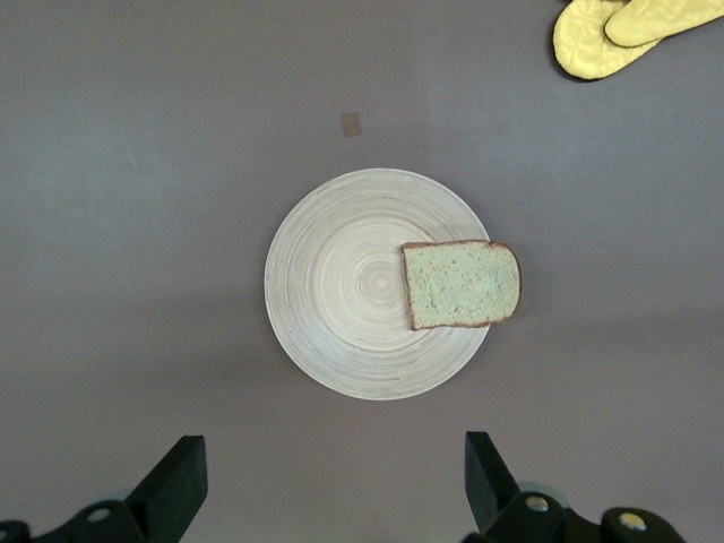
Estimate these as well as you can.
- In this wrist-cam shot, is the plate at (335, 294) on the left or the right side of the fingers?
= left
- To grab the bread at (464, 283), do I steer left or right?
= right
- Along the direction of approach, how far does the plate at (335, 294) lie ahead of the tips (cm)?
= 43.1
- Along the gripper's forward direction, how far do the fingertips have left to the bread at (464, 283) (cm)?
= 38.6
